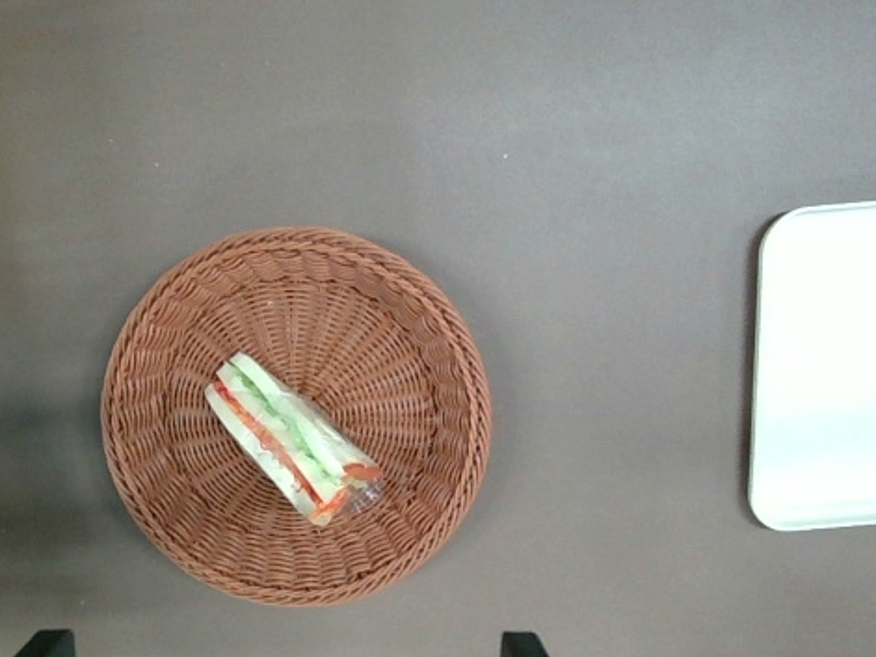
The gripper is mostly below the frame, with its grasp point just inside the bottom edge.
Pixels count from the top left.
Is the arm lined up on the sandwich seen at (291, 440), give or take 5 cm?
yes
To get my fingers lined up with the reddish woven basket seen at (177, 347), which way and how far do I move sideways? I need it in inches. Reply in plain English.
The off-center distance of the reddish woven basket seen at (177, 347) from the gripper centerline is 4.7 in to the left.
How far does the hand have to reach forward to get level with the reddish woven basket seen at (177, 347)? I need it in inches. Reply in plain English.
The approach depth from the fingertips to the reddish woven basket seen at (177, 347) is about 16.6 in.
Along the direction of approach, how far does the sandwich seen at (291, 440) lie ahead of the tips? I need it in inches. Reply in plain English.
Depth-wise, along the approach, the sandwich seen at (291, 440) lies in front of the fingers by 13.4 in.
